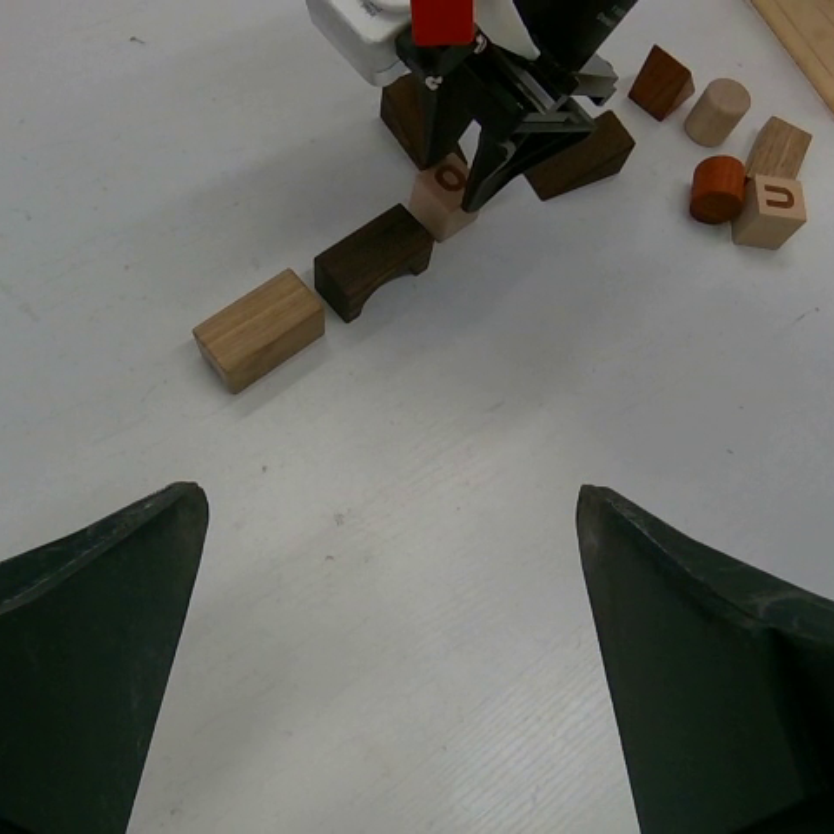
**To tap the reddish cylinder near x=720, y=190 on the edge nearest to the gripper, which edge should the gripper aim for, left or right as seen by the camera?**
Left.

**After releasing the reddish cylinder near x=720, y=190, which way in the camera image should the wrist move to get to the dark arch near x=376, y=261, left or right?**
Left.

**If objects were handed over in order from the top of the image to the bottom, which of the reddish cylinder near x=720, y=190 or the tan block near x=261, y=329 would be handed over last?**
The tan block.

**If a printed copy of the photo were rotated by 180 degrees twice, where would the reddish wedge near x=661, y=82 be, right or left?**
Right.

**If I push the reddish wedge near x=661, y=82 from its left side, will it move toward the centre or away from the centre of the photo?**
Away from the centre.

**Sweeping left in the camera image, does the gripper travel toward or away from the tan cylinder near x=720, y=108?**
Away from.

